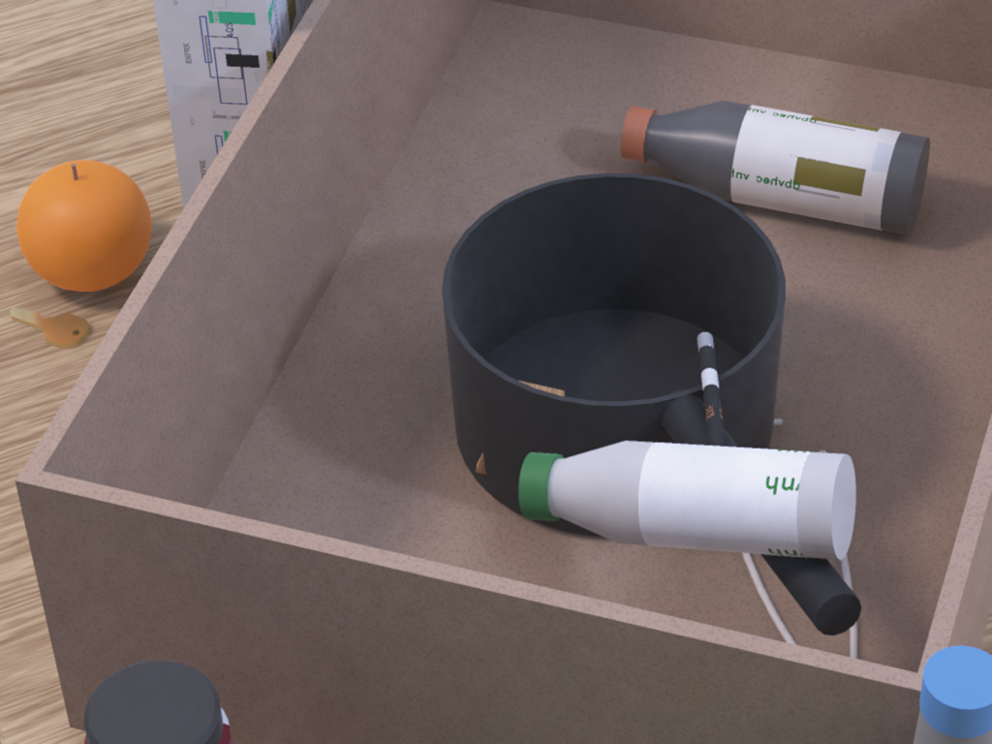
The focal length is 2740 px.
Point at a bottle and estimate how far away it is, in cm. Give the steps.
Position in the image: (787, 161)
Opposite edges: (622, 130), (923, 187)
Apparent span = √((923 − 622)² + (187 − 130)²) = 306 px
Physical span ≈ 17.0 cm
Depth = focal length × physical span ÷ apparent span = 2740 × 17.0 ÷ 306 = 152.2 cm
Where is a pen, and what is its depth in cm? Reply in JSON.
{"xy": [711, 389], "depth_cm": 128.7}
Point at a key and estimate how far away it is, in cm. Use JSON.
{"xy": [55, 327], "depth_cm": 148.8}
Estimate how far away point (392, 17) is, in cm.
152.1
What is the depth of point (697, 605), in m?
1.33
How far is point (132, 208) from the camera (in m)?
1.48
